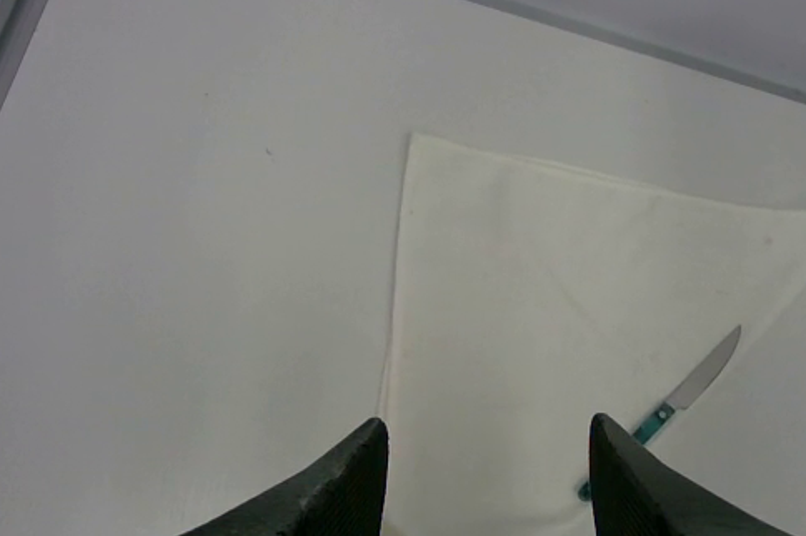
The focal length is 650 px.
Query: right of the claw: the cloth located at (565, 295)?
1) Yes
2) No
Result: 1)
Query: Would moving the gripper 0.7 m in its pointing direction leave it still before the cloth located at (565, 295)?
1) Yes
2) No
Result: 2)
